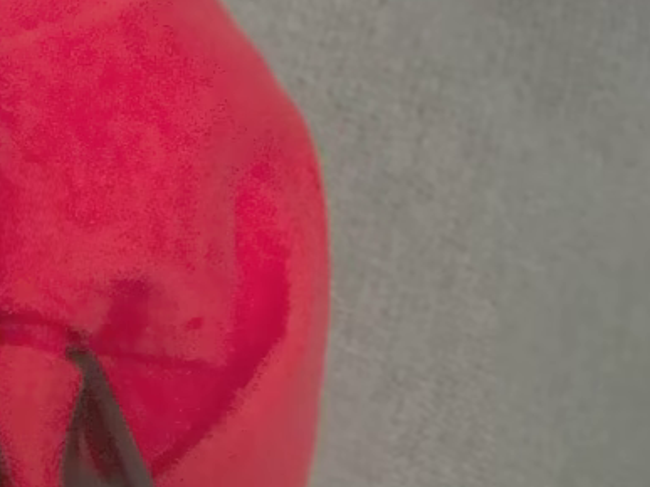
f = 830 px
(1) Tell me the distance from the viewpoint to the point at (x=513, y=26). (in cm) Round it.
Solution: 25
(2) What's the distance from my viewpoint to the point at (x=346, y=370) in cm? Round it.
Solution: 19
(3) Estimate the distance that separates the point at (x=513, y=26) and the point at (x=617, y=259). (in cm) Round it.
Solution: 7
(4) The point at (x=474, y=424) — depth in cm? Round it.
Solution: 20
